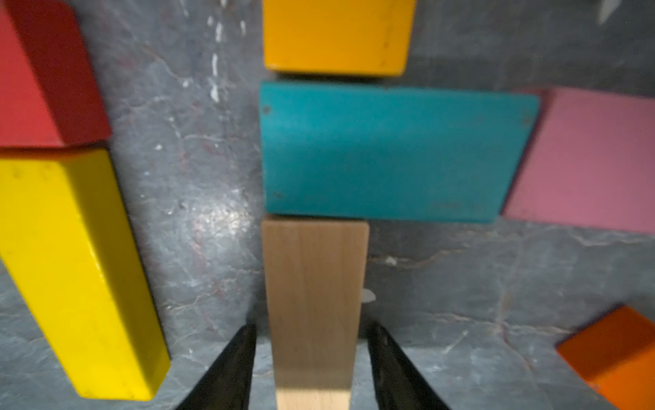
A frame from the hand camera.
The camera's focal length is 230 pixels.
Prompt: Can you tell me the distance from the gripper's fingers to the teal block seen at x=390, y=152?
Options: 5.3 centimetres | 7.7 centimetres
Response: 7.7 centimetres

Prompt: Up or down, in the image from the gripper's camera, to point the fingers at the pink block seen at x=588, y=160?
Options: up | down
Response: up

Prompt: left/right + up/down from the tool axis to the tan block seen at x=314, y=301
Options: left by 0.2 centimetres; up by 3.0 centimetres | left by 0.2 centimetres; down by 3.0 centimetres
Response: left by 0.2 centimetres; up by 3.0 centimetres

Prompt: In the tool frame, what's the up-or-down component of the offset to the amber block seen at x=337, y=35 from the tool axis?
Options: up by 9.5 centimetres | down by 9.5 centimetres
Response: up by 9.5 centimetres

